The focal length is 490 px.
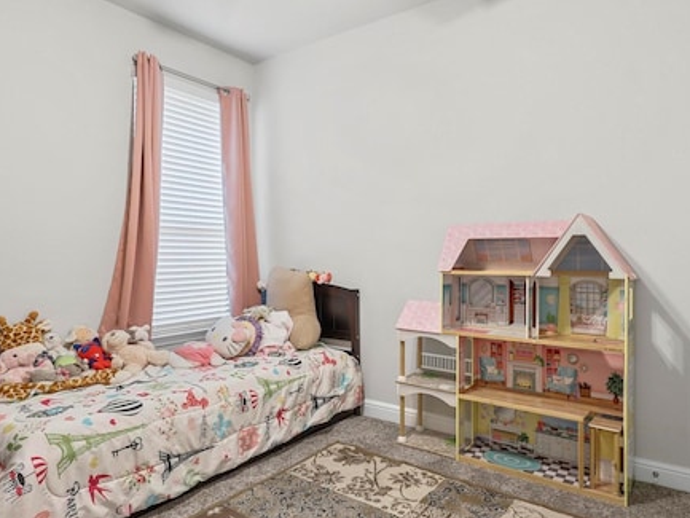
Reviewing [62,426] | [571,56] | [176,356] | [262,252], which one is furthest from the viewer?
[262,252]

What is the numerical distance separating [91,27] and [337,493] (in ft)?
9.53

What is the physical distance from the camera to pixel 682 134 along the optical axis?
7.14 feet

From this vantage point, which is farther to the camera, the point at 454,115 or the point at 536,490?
the point at 454,115

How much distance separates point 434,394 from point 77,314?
2.08 metres

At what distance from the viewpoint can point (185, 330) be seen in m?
3.45

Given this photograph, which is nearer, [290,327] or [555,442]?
[555,442]

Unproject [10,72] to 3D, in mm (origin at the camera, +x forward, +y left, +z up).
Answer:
(2624, 1737, 972)

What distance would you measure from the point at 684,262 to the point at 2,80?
3467 mm

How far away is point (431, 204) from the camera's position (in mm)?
2982

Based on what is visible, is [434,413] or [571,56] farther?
[434,413]

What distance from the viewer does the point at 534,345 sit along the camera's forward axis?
2.55 m

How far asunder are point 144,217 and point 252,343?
1.04m

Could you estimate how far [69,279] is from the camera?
9.39 ft

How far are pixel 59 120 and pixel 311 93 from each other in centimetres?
161

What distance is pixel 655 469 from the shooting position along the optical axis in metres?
2.27

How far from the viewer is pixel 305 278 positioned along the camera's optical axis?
337cm

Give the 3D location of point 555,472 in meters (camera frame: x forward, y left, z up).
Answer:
(2.36, -1.02, -1.03)

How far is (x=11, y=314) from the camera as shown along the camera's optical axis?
2.64 metres

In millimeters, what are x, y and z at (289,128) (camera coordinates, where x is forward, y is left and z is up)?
(3708, 414, 985)

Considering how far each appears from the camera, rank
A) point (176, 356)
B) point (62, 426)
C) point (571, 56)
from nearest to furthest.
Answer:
point (62, 426), point (571, 56), point (176, 356)

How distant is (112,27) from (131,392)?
2.19 m

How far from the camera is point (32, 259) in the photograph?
8.91 feet
